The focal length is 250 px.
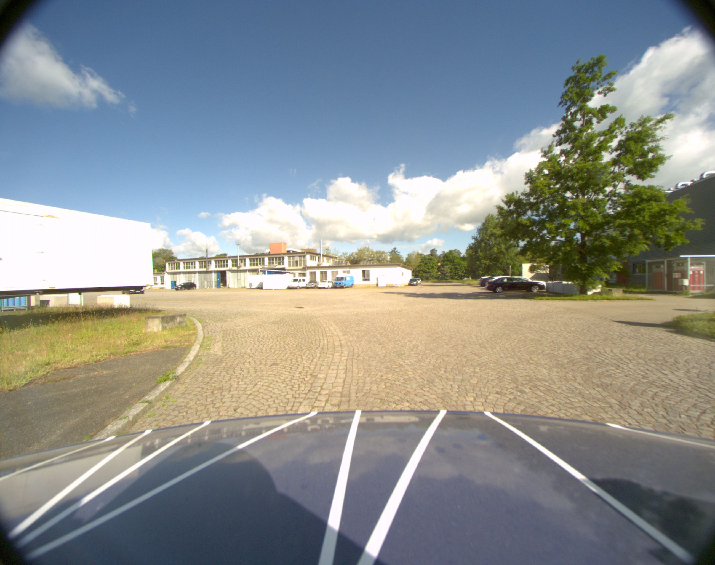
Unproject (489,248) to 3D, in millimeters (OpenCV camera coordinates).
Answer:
(20770, -5895, 40004)

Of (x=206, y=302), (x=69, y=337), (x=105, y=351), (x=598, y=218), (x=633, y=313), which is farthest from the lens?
(x=206, y=302)

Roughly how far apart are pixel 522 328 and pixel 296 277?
41.6 metres

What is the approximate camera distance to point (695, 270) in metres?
14.6

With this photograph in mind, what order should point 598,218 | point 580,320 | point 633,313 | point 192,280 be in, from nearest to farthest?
point 580,320, point 633,313, point 598,218, point 192,280

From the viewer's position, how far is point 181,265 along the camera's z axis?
205 feet

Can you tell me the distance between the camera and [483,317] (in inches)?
384

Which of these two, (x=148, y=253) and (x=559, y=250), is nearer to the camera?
(x=148, y=253)

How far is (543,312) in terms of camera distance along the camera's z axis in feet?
34.5

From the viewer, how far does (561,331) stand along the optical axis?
22.8 ft

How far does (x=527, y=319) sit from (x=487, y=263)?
35.4m

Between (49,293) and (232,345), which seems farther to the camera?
(49,293)

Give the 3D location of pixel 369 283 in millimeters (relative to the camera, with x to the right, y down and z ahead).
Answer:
(1998, -334, 47596)

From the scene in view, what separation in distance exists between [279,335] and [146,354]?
330cm

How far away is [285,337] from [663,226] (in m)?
17.8

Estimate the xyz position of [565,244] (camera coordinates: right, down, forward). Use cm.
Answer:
(1145, -224, 1391)

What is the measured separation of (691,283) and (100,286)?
94.3 feet

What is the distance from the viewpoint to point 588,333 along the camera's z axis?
6607 millimetres

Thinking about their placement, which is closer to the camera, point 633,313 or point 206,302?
point 633,313

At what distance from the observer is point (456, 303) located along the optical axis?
49.8 feet

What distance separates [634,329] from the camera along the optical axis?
6860 mm

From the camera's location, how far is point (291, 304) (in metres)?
18.3

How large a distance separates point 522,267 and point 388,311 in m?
55.6
